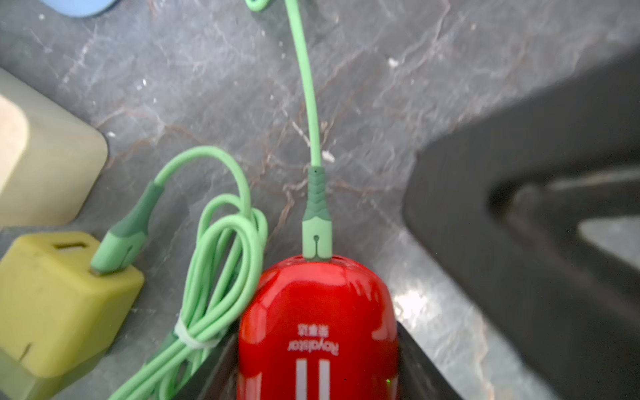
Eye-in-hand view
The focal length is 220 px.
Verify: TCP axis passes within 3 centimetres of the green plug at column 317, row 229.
no
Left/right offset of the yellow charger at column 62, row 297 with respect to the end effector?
left 9.1 centimetres
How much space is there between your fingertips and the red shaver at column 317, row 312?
3.5 centimetres
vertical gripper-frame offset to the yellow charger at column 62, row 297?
up 2.4 centimetres
